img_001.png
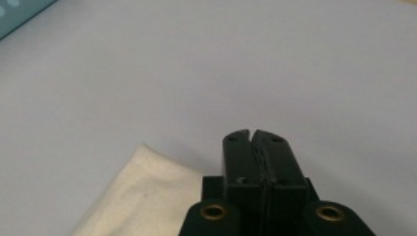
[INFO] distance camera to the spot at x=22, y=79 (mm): 272
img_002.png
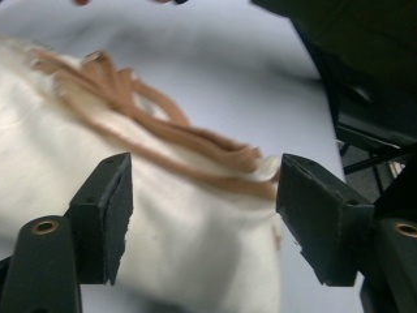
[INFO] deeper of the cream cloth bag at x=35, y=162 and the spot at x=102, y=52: spot at x=102, y=52
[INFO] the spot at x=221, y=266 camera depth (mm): 120
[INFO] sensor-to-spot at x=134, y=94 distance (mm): 203
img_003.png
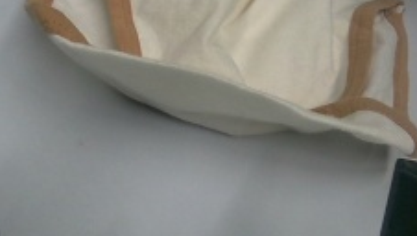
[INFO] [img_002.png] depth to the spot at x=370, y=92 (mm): 773
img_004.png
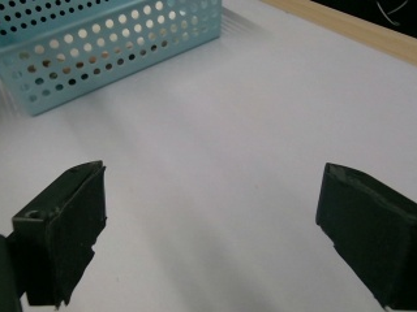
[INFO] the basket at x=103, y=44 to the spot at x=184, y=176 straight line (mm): 176
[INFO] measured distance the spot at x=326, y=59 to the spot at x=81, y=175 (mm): 346
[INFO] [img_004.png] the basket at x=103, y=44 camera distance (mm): 298
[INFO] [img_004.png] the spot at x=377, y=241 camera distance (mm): 75
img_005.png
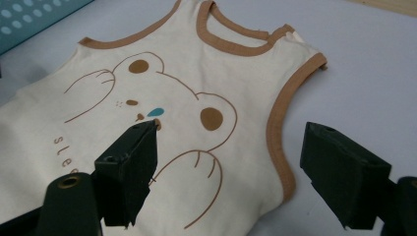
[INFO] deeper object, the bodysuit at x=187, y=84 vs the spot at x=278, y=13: spot at x=278, y=13
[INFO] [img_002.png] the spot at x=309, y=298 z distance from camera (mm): 154
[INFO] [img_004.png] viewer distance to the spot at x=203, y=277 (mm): 188
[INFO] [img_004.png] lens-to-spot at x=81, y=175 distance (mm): 79
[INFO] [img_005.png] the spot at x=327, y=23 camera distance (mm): 239
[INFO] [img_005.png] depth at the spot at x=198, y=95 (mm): 206
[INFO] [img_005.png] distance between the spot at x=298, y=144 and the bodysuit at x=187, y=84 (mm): 118
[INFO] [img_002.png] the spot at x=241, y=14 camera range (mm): 346
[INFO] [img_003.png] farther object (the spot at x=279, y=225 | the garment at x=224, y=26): garment at x=224, y=26
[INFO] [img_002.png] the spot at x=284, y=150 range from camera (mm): 218
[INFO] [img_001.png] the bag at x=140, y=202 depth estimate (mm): 188
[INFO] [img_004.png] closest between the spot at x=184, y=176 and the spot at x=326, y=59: spot at x=184, y=176
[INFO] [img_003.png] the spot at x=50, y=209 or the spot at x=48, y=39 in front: spot at x=50, y=209
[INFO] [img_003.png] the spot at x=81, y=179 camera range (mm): 143
